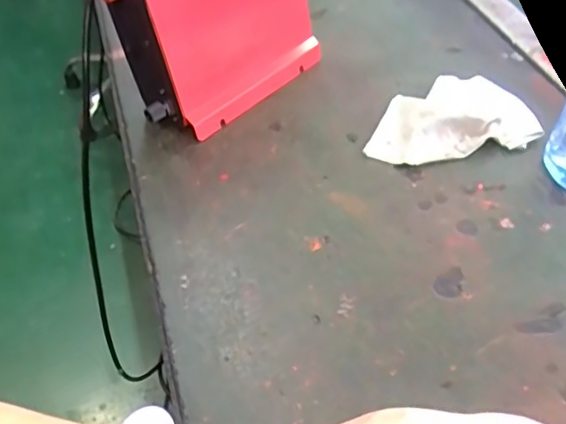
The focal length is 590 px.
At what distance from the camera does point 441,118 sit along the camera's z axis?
0.48m

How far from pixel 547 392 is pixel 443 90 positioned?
28.2 cm

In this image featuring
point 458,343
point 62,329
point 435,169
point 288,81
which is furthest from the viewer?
point 62,329

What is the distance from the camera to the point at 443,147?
48.4 centimetres

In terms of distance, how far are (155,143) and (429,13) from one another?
1.087ft

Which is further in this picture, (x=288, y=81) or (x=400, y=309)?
(x=288, y=81)

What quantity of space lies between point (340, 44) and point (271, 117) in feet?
0.43

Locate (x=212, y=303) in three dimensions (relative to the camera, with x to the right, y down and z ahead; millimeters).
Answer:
(-48, 62, 401)

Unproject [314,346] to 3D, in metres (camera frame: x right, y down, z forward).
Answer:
(0.020, 0.086, 0.377)

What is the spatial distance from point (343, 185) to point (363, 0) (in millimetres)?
285

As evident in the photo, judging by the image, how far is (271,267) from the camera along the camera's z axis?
0.42 meters

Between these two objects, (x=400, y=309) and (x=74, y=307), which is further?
(x=74, y=307)

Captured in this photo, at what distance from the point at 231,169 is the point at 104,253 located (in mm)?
925

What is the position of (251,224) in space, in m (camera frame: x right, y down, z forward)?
(-0.024, 0.010, 0.449)

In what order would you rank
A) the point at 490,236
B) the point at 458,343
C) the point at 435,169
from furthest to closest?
1. the point at 435,169
2. the point at 490,236
3. the point at 458,343

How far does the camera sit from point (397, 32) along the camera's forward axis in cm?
61.3

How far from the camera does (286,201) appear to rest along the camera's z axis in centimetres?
46.2

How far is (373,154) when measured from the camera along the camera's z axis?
49.0cm

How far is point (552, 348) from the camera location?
0.37 m

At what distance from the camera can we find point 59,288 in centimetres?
124.3

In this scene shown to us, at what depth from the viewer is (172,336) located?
38.7 centimetres

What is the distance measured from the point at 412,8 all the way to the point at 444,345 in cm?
40.6

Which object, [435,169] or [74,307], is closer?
[435,169]
